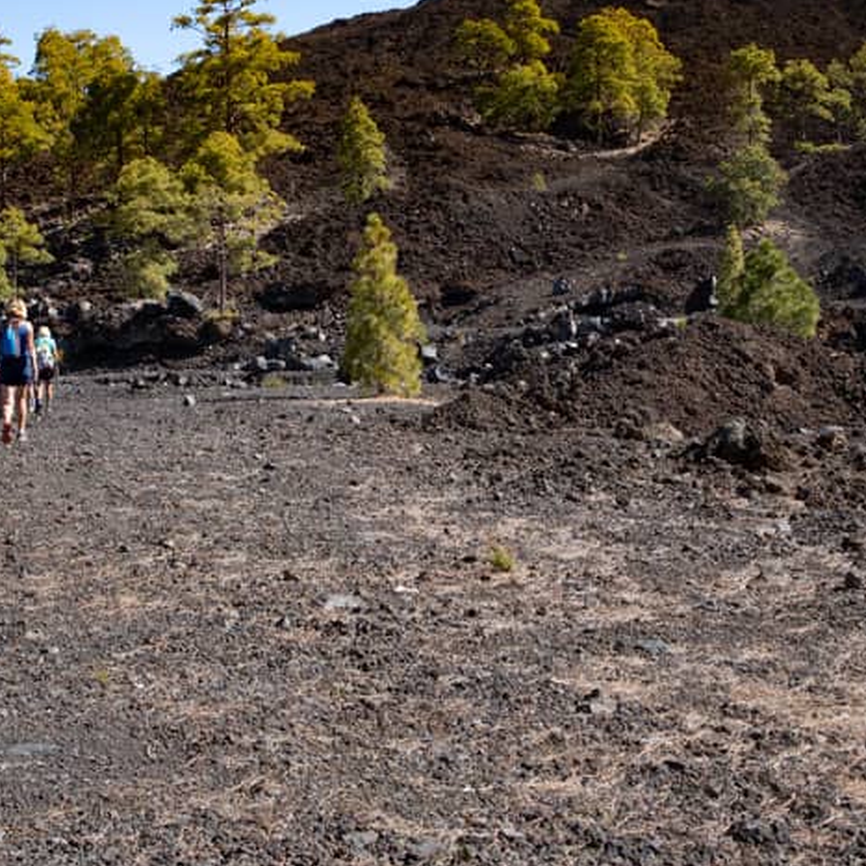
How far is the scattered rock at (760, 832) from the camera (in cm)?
460.5
